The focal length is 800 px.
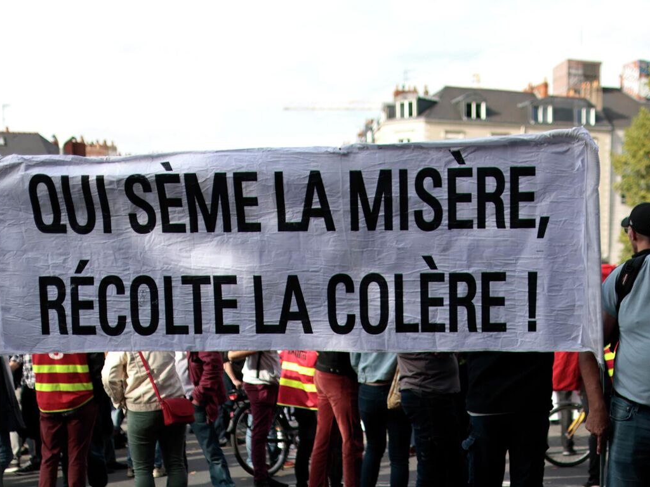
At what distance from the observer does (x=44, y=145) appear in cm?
4779

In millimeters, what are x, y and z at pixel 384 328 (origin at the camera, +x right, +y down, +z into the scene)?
(288, 410, 3843)

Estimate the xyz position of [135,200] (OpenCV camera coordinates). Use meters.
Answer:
(-0.93, -0.21, 3.99)

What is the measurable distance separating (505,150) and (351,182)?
75 centimetres

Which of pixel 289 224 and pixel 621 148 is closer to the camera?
pixel 289 224

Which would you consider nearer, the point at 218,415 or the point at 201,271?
the point at 201,271

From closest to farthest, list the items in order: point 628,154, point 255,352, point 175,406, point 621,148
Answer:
point 175,406
point 255,352
point 628,154
point 621,148

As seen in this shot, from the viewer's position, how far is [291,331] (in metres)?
3.92

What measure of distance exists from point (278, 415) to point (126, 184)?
14.9ft

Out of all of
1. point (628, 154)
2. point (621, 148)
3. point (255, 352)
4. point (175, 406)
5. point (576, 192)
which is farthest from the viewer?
point (621, 148)

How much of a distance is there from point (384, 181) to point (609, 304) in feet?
4.18

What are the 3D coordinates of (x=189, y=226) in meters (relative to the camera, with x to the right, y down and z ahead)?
(-0.66, -0.09, 3.98)

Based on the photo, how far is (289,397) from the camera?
6514 mm

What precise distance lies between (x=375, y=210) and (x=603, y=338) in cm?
123

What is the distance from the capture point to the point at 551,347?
3.67m

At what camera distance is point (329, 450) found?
19.2 ft

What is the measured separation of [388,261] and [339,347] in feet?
1.59

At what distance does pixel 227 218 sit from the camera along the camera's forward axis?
3956 mm

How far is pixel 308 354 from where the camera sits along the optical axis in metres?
6.36

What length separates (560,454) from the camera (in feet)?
26.9

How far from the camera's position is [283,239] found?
154 inches

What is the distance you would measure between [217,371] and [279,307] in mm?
2643

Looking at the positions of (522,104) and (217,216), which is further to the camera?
(522,104)
